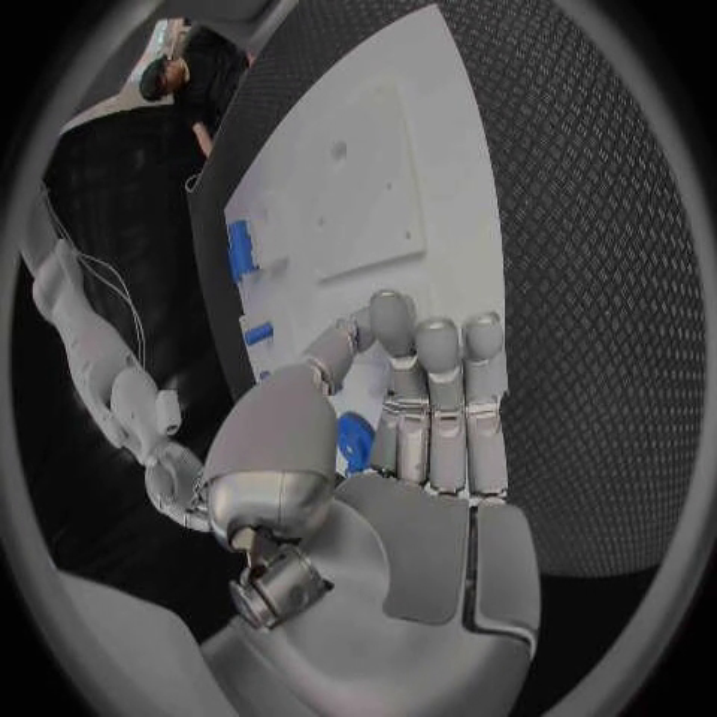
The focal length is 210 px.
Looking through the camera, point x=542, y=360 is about 4.0 in away.
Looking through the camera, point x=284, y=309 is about 8.9 in away.
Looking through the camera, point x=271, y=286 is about 9.1 in away.
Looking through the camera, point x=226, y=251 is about 12.4 in away.
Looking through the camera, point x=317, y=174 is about 5.9 in away.
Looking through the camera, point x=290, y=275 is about 8.1 in away.
